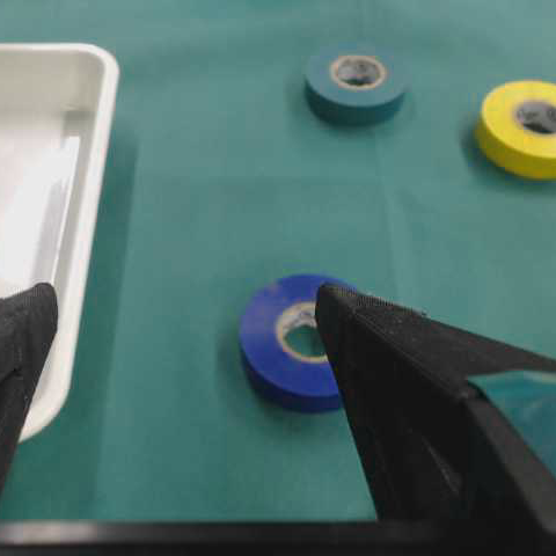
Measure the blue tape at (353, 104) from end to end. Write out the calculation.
True span ≈ 6.7 cm
Endpoints: (307, 83), (405, 83)
Apparent span = 405 − 307 = 98 px
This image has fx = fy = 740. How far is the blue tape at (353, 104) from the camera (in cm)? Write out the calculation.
Distance = focal length × true span ÷ apparent span = 740 × 6.7 ÷ 98 = 50.6 cm
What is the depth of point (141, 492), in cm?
35.7
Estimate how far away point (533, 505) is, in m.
0.09
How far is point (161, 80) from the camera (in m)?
0.54
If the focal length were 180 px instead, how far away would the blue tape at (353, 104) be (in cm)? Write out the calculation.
Distance = focal length × true span ÷ apparent span = 180 × 6.7 ÷ 98 = 12.3 cm
